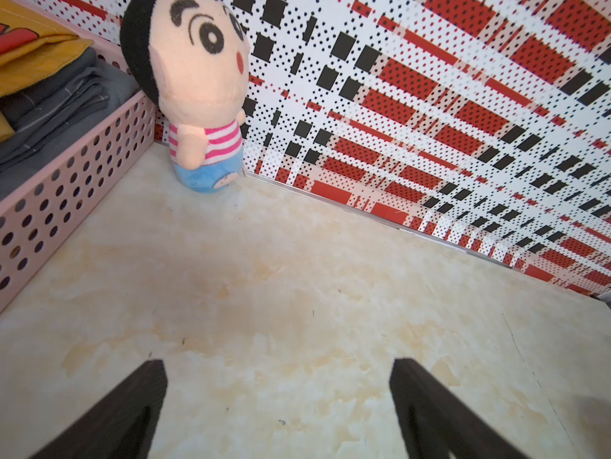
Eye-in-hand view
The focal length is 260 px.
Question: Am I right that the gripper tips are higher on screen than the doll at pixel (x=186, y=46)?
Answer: No.

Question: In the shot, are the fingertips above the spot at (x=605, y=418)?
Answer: Yes.

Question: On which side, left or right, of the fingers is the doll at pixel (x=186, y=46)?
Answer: Left.

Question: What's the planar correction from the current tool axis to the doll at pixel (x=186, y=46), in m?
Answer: 0.067 metres left, 0.114 metres up.

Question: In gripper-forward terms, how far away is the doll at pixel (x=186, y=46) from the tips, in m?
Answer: About 0.166 metres.

